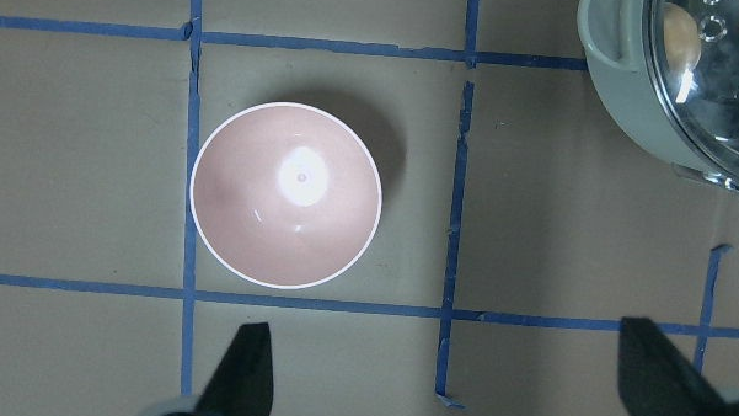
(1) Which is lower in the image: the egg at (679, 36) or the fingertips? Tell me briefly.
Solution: The fingertips are lower in the image.
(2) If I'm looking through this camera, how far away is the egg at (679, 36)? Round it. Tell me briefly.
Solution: Looks like 0.41 m.
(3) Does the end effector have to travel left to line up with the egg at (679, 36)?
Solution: no
